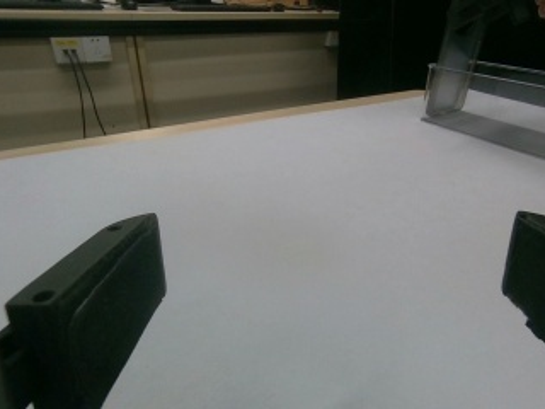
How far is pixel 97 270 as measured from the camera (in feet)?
0.225

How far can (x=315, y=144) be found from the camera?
413 millimetres

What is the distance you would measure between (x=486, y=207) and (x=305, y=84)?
1690 mm

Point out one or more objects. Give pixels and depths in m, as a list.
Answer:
- case (453, 72): 0.444 m

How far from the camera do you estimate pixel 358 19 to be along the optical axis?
54.03 inches

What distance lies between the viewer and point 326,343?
180 millimetres

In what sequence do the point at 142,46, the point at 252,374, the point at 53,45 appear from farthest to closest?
1. the point at 142,46
2. the point at 53,45
3. the point at 252,374

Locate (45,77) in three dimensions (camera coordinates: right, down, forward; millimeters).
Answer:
(-752, -421, 1271)

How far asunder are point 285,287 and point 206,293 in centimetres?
4.5

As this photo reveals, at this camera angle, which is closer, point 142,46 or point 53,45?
point 53,45

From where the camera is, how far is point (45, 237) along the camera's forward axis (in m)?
0.259

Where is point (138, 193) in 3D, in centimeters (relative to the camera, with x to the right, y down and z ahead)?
(-11.0, -0.9, 31.2)

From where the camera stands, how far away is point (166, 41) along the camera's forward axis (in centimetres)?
143.4

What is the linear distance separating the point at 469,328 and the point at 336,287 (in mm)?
73

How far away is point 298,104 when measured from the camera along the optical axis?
190.9 centimetres

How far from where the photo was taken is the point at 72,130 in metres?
1.389

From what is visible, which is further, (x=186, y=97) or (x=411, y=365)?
(x=186, y=97)

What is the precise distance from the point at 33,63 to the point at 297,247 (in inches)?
53.38
